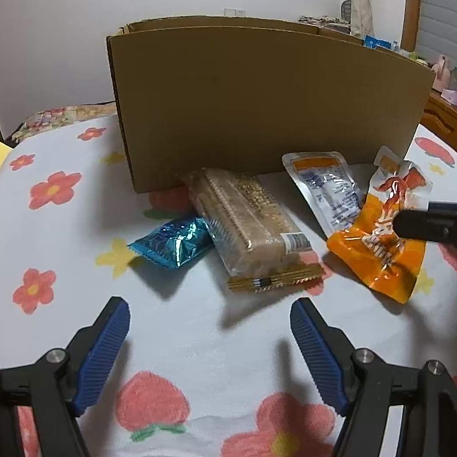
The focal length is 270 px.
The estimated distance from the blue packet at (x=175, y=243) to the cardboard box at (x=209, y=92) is 9.8cm.
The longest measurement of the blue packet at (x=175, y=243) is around 4.1cm.
